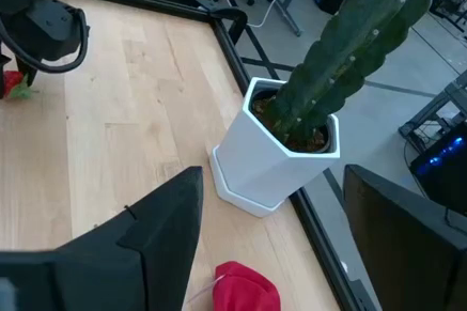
(1) How far ahead of the fingertips is the white pot at (262, 171), measured along the gripper's pointing direction in m?
Solution: 0.261 m forward.
(2) Give the along-axis distance from the fingertip plane to the cactus at (385, 4). Give it in m.
Solution: The cactus at (385, 4) is 0.232 m ahead.
(3) Please say whether the cactus at (385, 4) lies to the right of the robot's hand.
Solution: Yes
